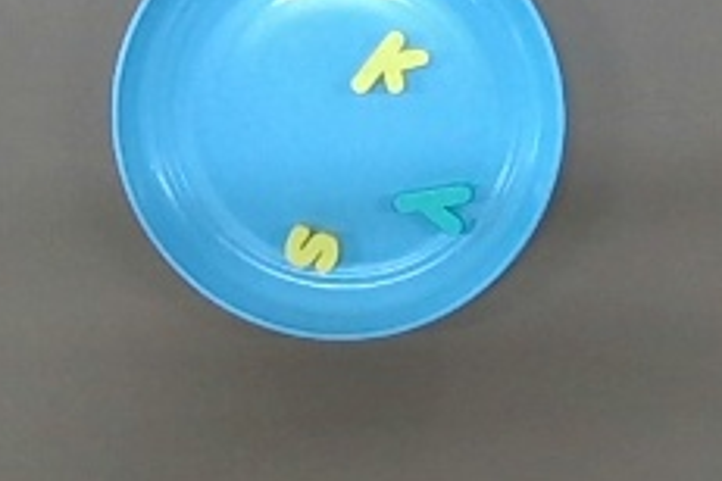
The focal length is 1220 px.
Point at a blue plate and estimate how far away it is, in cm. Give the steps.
Position in the image: (342, 101)
Edges: (114, 117), (564, 117)
Apparent span = 564 - 114 = 450 px
Actual span ≈ 19.6 cm
Distance from the camera = focal length × actual span / apparent span = 1220 × 19.6 / 450 = 53.1 cm
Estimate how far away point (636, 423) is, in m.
0.57
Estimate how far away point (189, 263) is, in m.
0.54
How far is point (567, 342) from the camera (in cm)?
56.3
